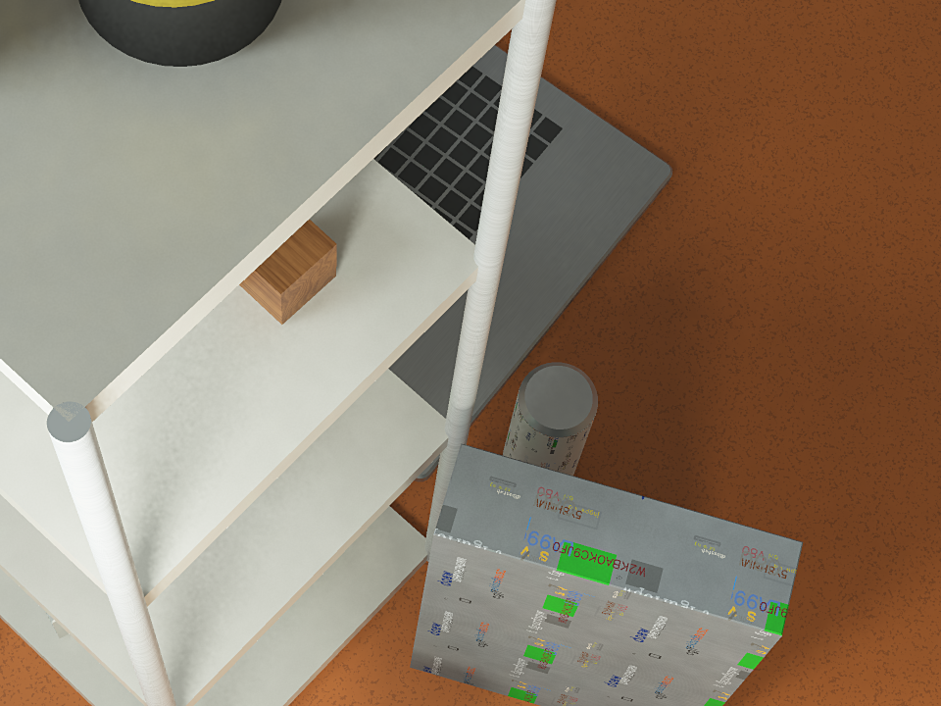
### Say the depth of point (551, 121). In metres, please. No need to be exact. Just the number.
1.6

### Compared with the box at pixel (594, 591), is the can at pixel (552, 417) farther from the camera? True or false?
true

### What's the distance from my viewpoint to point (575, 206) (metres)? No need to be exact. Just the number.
1.5

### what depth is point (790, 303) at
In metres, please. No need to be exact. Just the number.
1.5

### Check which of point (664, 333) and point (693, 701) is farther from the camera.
point (664, 333)

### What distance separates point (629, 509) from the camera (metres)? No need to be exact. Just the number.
1.1

